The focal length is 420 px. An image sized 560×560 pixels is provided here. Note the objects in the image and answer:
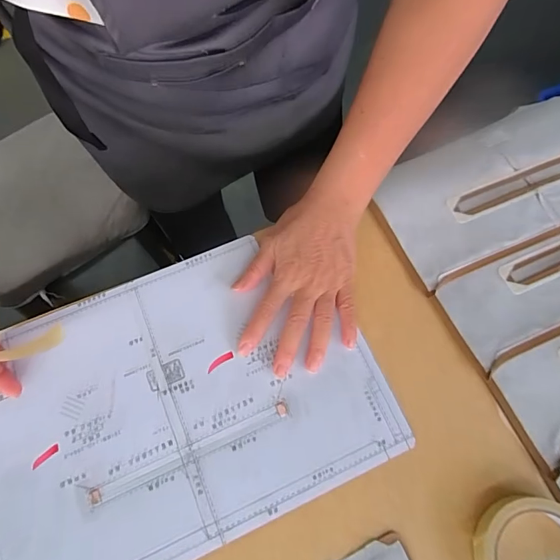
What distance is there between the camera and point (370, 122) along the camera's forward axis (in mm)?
339

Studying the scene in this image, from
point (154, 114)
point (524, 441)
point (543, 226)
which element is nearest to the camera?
point (524, 441)

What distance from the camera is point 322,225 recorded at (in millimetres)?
387

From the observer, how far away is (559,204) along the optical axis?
0.456m

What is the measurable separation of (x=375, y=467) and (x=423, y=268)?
0.194 metres

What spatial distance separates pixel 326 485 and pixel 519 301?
10.08 inches

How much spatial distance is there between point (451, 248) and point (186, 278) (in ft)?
0.899

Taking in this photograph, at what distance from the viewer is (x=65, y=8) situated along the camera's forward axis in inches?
9.83

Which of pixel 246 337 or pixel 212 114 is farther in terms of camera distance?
pixel 212 114

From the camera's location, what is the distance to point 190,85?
0.433m

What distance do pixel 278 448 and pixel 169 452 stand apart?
0.314ft

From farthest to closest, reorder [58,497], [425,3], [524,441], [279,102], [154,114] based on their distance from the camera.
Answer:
[279,102] > [154,114] > [524,441] > [58,497] > [425,3]

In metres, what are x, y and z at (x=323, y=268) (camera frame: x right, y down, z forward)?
(0.040, -0.012, 0.391)

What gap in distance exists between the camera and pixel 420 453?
38.3 centimetres

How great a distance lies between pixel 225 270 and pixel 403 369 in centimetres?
19.9

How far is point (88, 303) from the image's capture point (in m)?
0.406

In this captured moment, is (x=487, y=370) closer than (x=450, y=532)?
No

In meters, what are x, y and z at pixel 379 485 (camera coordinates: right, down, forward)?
(0.084, 0.176, 0.369)

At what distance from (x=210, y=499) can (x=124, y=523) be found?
0.073 metres

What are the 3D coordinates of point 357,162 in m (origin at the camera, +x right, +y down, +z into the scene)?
(0.066, -0.102, 0.361)

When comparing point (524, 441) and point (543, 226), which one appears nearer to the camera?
point (524, 441)

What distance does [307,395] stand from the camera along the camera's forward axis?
389mm

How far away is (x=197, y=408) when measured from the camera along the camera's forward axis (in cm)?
37.9
